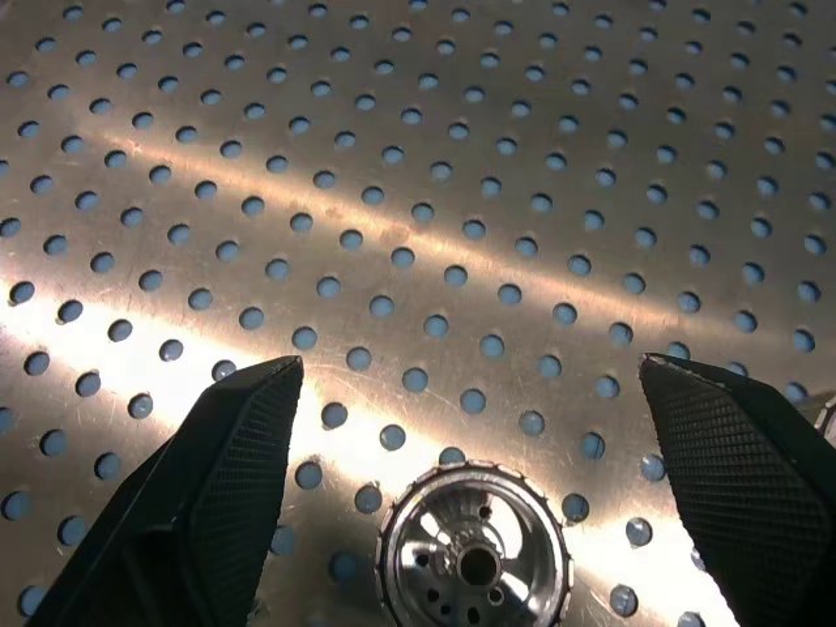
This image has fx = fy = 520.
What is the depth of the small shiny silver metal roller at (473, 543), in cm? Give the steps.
Real span ~ 3.8 cm
Edges: (378, 542), (564, 544)
Apparent span = sqrt((564 - 378)**2 + (544 - 542)**2) = 186 px
Depth = focal length * real span / apparent span = 520 * 3.8 / 186 = 10.6 cm
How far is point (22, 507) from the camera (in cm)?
12.7
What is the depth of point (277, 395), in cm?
8.9
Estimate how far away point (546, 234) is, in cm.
15.7
